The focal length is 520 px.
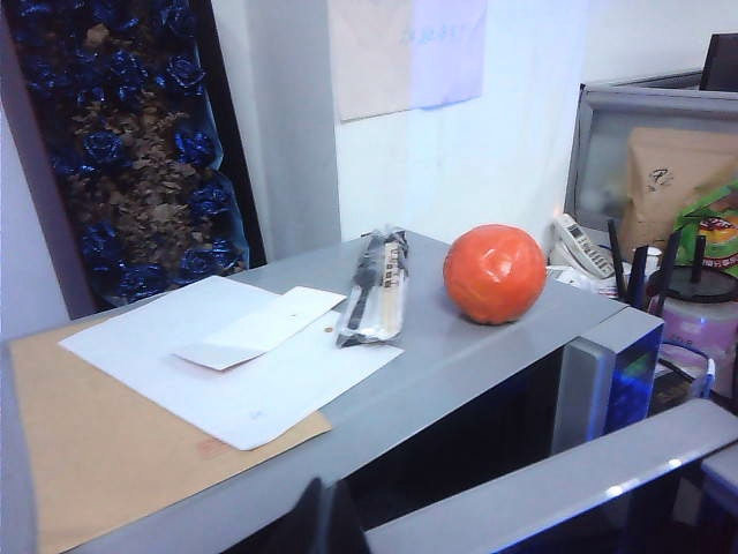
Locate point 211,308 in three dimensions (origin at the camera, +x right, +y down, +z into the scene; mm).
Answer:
(-137, 25, 431)

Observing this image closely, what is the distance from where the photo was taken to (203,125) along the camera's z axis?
63.5 cm

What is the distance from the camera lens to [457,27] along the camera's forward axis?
74.2cm

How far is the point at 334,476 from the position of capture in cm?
26.6

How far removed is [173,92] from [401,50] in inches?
11.50

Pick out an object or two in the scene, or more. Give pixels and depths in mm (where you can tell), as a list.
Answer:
- brown card (104,463): 274 mm
- slim clear-wrapped packet (376,287)
- small round orange-red orange (495,272): 367 mm

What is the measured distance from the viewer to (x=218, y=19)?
0.71m

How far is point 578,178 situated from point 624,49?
398 mm

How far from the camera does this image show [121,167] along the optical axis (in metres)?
0.58

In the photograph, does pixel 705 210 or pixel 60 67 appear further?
pixel 705 210

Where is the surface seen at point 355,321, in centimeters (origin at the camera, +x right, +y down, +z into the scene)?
(-1.7, 3.3, 39.6)

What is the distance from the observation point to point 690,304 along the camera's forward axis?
82.1 cm

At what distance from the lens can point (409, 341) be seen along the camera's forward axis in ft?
1.26

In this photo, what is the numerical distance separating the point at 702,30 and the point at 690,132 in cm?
92.1

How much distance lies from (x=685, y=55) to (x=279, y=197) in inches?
56.93

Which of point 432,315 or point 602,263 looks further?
point 602,263

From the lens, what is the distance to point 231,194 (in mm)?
648

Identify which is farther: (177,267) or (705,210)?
(705,210)
